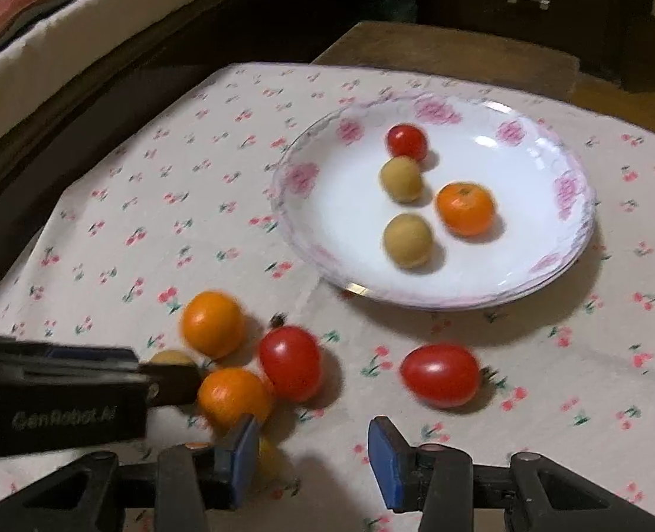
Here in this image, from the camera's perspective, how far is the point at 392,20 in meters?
0.870

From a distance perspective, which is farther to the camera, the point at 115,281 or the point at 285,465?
the point at 115,281

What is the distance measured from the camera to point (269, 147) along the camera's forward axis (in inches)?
13.41

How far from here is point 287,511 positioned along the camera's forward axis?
0.566ft

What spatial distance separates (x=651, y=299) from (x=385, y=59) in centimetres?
35.3

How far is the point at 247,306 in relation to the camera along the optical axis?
0.801 feet

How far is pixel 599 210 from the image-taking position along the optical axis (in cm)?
25.1

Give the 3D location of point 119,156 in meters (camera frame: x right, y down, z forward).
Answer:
(-0.190, -0.107, 0.368)

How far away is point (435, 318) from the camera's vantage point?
0.223 meters

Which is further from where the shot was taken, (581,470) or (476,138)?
(476,138)

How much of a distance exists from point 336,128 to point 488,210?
4.80 inches

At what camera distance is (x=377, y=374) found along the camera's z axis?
0.684 feet

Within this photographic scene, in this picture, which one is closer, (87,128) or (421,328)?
(421,328)

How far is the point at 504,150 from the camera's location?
0.279 m

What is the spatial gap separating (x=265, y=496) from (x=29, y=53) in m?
0.375

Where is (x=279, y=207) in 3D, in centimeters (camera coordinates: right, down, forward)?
(-2.6, -3.3, 24.2)

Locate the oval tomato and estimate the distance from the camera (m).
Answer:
[439,374], 0.179 m

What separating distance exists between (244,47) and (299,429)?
481 millimetres
